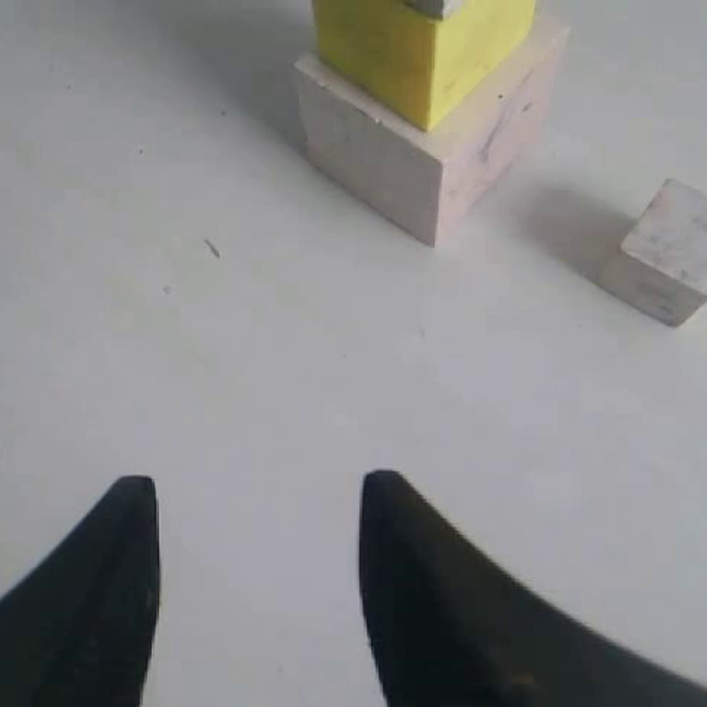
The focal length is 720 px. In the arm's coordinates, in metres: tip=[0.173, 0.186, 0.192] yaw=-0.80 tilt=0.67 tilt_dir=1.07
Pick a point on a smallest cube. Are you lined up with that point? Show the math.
Smallest cube: at (666, 268)
Spot straight below the gripper: (348, 532)
Gap right in the picture ~ 0.129 m
Gap up in the picture ~ 0.103 m
Picture right, in the arm's axes = (cos(yaw), sin(yaw)) = (cos(-0.80), sin(-0.80)) = (0.697, -0.717)
Picture up, in the arm's axes = (-sin(yaw), cos(yaw)) = (0.717, 0.697)
Move = gap right * picture right + gap up * picture up = 0.129 * (0.697, -0.717) + 0.103 * (0.717, 0.697) = (0.164, -0.021) m
New position = tip + move = (0.173, 0.186) + (0.164, -0.021) = (0.337, 0.165) m
Distance to move = sqrt(0.164**2 + (-0.021)**2) = 0.165 m
Lined up (within 0.02 m)? 0.165 >= 0.02, so no
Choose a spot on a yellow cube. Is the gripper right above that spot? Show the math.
Yellow cube: at (417, 62)
Spot straight below the gripper: (348, 532)
Gap right in the picture ~ 0.034 m
Gap up in the picture ~ 0.159 m
Picture right, in the arm's axes = (cos(yaw), sin(yaw)) = (cos(-0.80), sin(-0.80)) = (0.697, -0.717)
Picture up, in the arm's axes = (-sin(yaw), cos(yaw)) = (0.717, 0.697)
Move = gap right * picture right + gap up * picture up = 0.034 * (0.697, -0.717) + 0.159 * (0.717, 0.697) = (0.138, 0.086) m
New position = tip + move = (0.173, 0.186) + (0.138, 0.086) = (0.311, 0.272) m
Distance to move = sqrt(0.138**2 + 0.086**2) = 0.163 m
Lined up (within 0.02 m)? 0.163 >= 0.02, so no
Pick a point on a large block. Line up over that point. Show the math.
Large block: at (420, 177)
Spot straight below the gripper: (348, 532)
Gap right in the picture ~ 0.037 m
Gap up in the picture ~ 0.144 m
Picture right, in the arm's axes = (cos(yaw), sin(yaw)) = (cos(-0.80), sin(-0.80)) = (0.697, -0.717)
Picture up, in the arm's axes = (-sin(yaw), cos(yaw)) = (0.717, 0.697)
Move = gap right * picture right + gap up * picture up = 0.037 * (0.697, -0.717) + 0.144 * (0.717, 0.697) = (0.129, 0.074) m
New position = tip + move = (0.173, 0.186) + (0.129, 0.074) = (0.302, 0.260) m
Distance to move = sqrt(0.129**2 + 0.074**2) = 0.149 m
Lined up already (within 0.02 m)? 0.149 >= 0.02, so no
